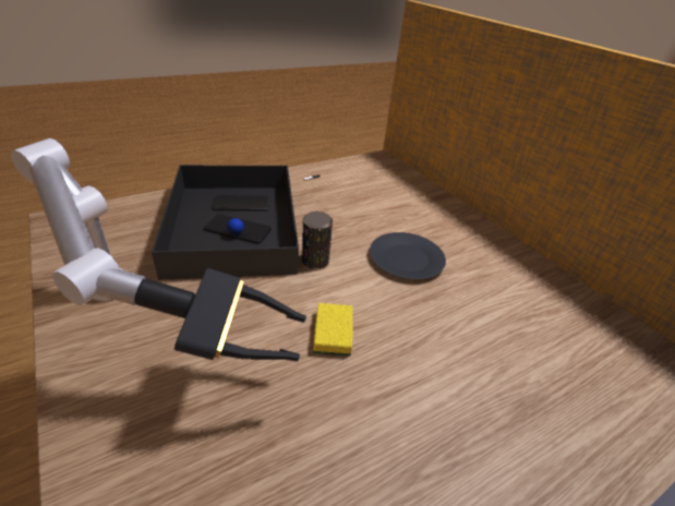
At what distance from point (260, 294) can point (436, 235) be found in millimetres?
609

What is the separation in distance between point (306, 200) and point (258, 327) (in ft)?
1.647

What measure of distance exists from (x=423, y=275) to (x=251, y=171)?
58.3 centimetres

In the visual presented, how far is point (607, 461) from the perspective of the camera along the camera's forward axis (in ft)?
2.110

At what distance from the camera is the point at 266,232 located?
1.039 metres

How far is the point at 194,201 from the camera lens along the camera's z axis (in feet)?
3.760

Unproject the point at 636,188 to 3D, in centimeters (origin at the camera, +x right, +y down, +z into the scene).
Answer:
(60.9, -13.2, 84.5)

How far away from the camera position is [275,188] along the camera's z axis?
1.239 m

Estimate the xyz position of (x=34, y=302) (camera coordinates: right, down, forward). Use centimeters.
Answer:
(-59.3, 9.7, 81.2)

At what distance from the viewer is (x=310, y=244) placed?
91.3 centimetres

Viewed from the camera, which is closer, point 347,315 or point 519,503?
point 519,503

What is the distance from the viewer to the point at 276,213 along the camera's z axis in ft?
3.707

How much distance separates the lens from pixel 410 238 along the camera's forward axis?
1.068 metres

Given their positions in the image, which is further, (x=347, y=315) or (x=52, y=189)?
(x=347, y=315)

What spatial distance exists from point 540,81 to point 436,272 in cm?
50.3

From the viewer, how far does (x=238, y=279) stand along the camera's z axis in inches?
25.69
